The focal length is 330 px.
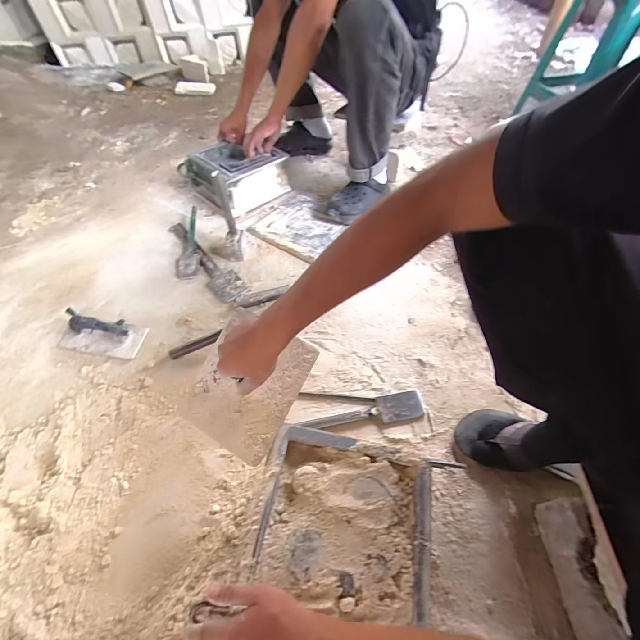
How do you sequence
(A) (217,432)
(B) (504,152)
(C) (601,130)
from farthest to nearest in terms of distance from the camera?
1. (A) (217,432)
2. (B) (504,152)
3. (C) (601,130)

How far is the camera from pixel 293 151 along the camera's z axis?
3.914 feet

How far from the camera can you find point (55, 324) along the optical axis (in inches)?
30.58

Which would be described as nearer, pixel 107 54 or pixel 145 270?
pixel 145 270

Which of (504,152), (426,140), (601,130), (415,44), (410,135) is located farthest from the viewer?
(426,140)

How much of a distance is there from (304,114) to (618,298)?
3.541ft

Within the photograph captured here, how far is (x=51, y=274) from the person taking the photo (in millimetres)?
854

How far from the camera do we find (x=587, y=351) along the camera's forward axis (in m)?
0.393

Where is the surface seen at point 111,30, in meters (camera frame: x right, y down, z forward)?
(-0.997, -1.385, 1.568)

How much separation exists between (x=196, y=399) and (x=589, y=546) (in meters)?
0.617

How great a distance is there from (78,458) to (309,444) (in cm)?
44.5

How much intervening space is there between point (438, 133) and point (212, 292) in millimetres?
1195

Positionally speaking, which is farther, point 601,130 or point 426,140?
point 426,140

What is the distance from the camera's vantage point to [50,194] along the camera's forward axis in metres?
1.089

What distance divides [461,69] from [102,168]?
6.144 feet

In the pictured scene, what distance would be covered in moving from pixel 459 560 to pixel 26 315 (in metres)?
1.046

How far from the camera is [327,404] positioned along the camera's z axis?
0.685 metres

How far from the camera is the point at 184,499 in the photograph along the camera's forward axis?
1.910ft

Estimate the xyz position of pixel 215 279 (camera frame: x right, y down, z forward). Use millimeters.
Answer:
(-275, -108, 866)

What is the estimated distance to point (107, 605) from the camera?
48.8 cm

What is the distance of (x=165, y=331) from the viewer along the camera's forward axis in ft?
2.536

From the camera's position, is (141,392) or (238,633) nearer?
(238,633)

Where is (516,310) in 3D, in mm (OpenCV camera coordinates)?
(233, -11, 398)
